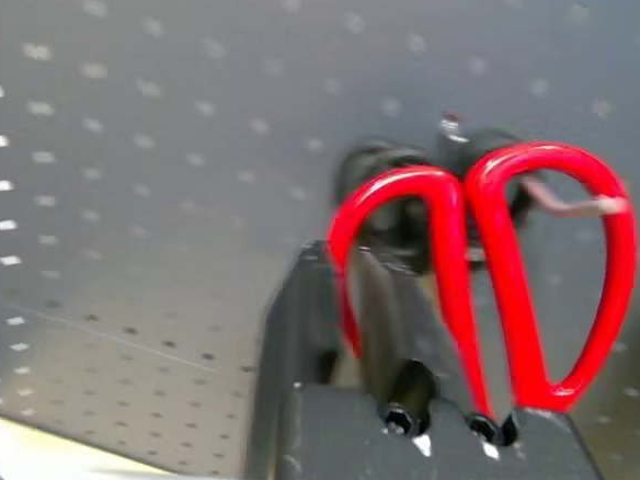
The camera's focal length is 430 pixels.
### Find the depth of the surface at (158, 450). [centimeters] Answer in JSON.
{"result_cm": 30.5}

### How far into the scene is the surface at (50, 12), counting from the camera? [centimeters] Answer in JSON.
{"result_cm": 16.2}

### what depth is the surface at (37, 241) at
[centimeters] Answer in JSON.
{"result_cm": 22.2}

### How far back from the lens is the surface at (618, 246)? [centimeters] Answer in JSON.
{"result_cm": 11.2}

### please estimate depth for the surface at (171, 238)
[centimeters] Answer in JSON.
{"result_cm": 20.8}

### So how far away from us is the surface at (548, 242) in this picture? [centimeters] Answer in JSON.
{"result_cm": 17.9}

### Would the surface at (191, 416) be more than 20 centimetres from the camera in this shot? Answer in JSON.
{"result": true}

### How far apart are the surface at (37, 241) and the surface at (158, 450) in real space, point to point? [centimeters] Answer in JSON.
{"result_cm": 17.4}

